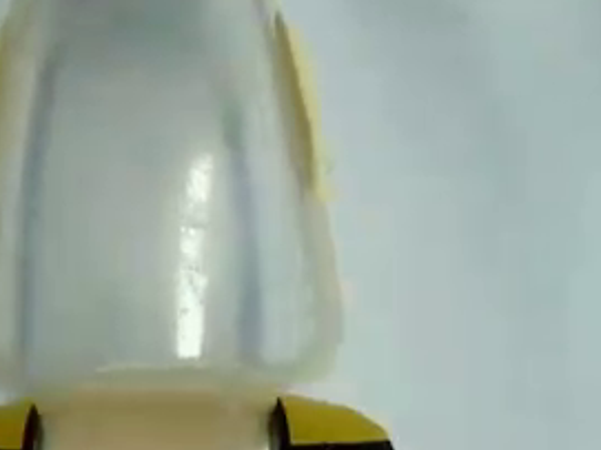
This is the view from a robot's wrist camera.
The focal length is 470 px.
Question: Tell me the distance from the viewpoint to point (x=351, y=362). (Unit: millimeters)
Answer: 226

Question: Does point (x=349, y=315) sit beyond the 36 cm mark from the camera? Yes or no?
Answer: No

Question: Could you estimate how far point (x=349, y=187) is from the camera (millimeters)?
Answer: 257

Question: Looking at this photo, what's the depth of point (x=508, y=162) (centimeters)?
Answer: 31.0

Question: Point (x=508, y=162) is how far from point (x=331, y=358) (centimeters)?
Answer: 18.9

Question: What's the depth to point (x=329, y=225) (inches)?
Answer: 9.6

